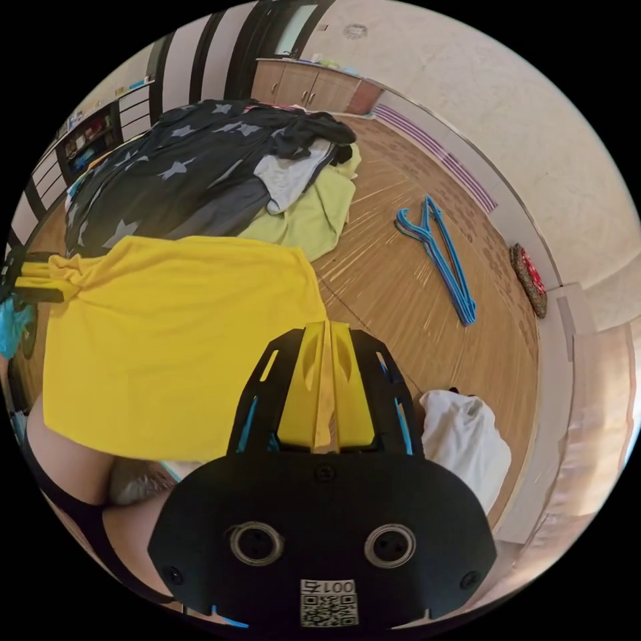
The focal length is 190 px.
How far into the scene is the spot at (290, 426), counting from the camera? 6.3 cm
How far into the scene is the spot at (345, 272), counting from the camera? 30.8 cm
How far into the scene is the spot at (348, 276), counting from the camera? 30.8 cm
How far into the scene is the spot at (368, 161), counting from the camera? 51.5 cm
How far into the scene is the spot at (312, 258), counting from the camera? 28.3 cm
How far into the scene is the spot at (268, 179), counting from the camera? 26.0 cm
